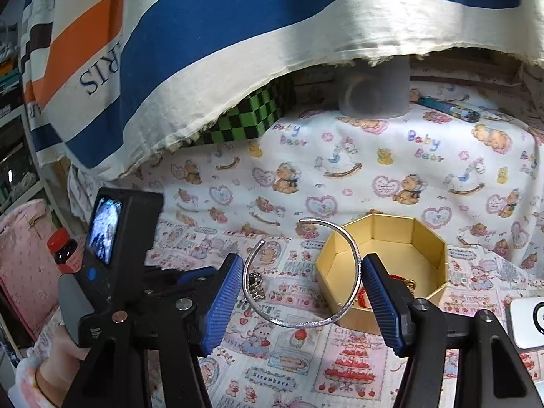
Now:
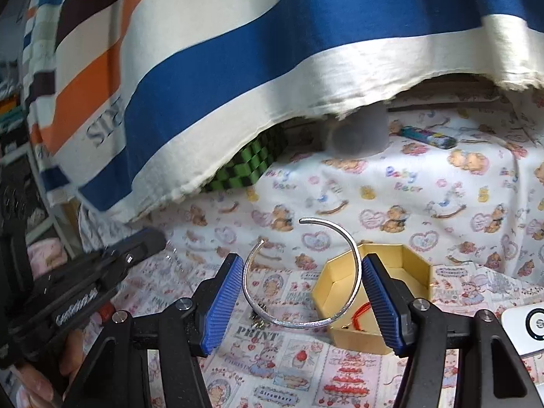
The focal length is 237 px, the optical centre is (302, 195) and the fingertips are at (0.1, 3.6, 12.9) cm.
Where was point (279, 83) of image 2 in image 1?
[300, 29]
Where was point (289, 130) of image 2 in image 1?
[299, 87]
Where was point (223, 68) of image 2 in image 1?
[239, 6]
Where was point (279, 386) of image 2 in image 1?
[275, 368]
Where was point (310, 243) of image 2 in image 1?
[314, 208]
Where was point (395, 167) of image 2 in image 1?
[418, 132]
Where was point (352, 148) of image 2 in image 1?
[372, 107]
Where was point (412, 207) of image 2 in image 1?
[429, 178]
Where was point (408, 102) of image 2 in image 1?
[428, 72]
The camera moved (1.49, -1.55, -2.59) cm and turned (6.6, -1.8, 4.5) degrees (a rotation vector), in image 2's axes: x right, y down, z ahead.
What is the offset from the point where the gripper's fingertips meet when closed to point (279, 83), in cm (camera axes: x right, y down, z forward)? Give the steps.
Same point in image 1: (300, 29)
Lens distortion: too large to triangulate
Estimated depth ~ 20.4 cm
Right of the camera ~ -2.2 cm
Down from the camera ~ -10.5 cm
From the fingertips = (right, down, depth) - fingertips = (-2.2, -10.5, 20.4) - (0.1, 3.6, 12.9) = (-2.3, -14.1, 7.5) cm
Between the fingers? no
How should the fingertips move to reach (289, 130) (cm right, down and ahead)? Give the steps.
Same point in image 1: (299, 87)
Lens distortion: too large to triangulate
Estimated depth ~ 34.5 cm
Right of the camera ~ -1.9 cm
Down from the camera ~ -9.9 cm
From the fingertips = (right, down, depth) - fingertips = (-1.9, -9.9, 34.5) - (0.1, 3.6, 12.9) = (-2.0, -13.5, 21.6) cm
Between the fingers? no
